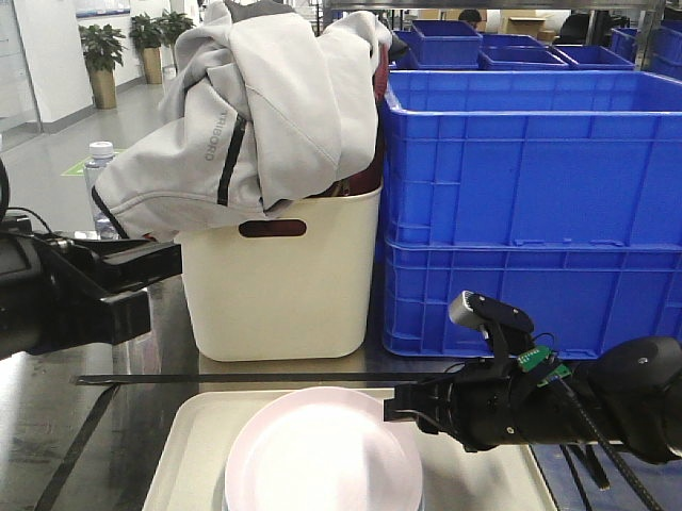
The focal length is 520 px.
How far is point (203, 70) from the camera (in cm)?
49.4
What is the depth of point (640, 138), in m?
0.572
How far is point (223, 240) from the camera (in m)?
0.596
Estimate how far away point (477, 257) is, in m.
0.633
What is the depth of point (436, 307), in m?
0.663
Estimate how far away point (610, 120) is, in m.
0.559
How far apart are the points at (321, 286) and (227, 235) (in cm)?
12.8
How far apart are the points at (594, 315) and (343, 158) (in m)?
0.396
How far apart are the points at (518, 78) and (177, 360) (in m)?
0.671
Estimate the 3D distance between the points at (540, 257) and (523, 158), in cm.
12.9
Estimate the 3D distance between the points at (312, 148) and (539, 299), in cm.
36.3
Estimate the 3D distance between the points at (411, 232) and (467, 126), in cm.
13.6
